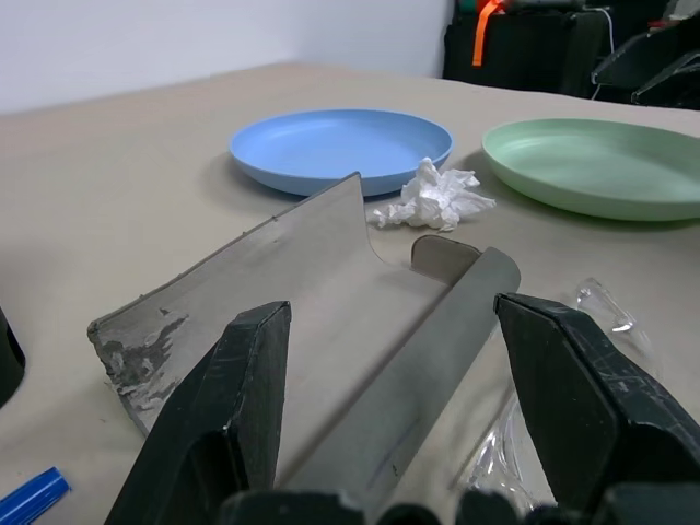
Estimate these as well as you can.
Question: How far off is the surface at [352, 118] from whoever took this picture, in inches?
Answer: 17.4 inches

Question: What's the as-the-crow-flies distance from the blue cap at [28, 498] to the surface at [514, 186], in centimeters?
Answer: 31.2 centimeters

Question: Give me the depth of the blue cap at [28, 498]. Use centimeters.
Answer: 13.1 centimeters

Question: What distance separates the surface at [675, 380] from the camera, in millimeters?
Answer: 176 millimeters

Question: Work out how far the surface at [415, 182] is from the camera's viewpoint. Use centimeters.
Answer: 27.3 centimeters

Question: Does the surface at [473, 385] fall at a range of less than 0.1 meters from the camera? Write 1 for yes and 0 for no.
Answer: 0

